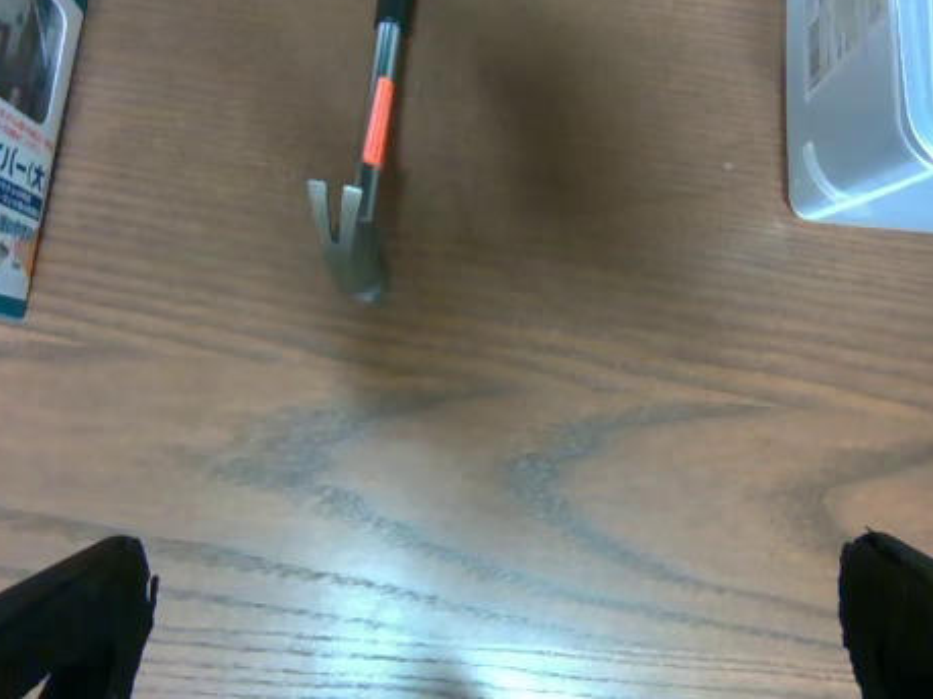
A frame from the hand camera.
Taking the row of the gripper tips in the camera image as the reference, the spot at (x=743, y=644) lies below it.
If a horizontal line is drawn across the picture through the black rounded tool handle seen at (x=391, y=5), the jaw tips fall below it.
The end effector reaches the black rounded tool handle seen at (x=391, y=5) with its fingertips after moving 48 mm to the left, 75 mm up and 213 mm forward.
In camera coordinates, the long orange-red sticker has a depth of 238 mm.
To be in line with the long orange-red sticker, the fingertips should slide 48 mm to the left.
